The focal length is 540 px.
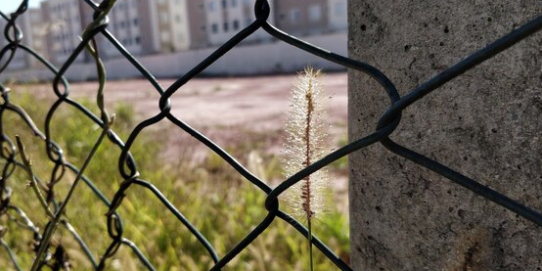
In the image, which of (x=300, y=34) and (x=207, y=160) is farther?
(x=300, y=34)

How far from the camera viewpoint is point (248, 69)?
33.8m

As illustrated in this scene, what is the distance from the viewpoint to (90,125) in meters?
5.01

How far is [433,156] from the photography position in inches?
23.9

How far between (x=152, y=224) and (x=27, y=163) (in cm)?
166

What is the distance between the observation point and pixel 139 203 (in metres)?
2.89

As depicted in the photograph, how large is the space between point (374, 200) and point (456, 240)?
0.38 feet

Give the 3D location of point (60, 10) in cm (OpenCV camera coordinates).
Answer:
(-1819, -1080, 4626)

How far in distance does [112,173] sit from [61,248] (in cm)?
236

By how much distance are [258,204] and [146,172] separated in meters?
0.90

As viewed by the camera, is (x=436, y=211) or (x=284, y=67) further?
(x=284, y=67)

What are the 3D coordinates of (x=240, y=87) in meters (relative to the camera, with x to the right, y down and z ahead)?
(-1.07, -1.67, 18.69)

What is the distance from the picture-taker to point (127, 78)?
30809 millimetres

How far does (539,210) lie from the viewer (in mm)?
551

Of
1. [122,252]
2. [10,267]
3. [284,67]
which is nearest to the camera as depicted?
[122,252]

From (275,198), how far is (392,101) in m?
0.21

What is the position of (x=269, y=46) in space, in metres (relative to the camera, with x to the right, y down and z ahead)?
(-0.09, -5.51, 33.29)

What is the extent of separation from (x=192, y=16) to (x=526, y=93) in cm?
4824

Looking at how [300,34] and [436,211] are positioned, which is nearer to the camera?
[436,211]

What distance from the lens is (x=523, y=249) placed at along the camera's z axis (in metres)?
0.56

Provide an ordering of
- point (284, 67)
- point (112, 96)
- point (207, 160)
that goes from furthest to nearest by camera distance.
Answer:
point (284, 67)
point (112, 96)
point (207, 160)

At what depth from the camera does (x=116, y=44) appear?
0.89 m

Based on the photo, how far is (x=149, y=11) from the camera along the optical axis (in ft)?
158
